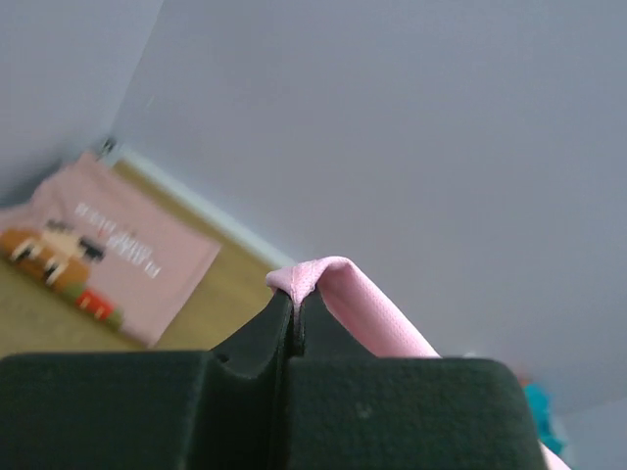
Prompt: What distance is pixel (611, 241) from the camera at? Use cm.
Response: 63.6 cm

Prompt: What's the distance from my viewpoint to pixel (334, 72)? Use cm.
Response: 56.8 cm

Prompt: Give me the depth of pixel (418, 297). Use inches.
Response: 31.1 in

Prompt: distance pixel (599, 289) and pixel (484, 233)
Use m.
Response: 0.245 m

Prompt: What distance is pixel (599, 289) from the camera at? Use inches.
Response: 27.4 in

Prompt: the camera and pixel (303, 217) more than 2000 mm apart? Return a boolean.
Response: false

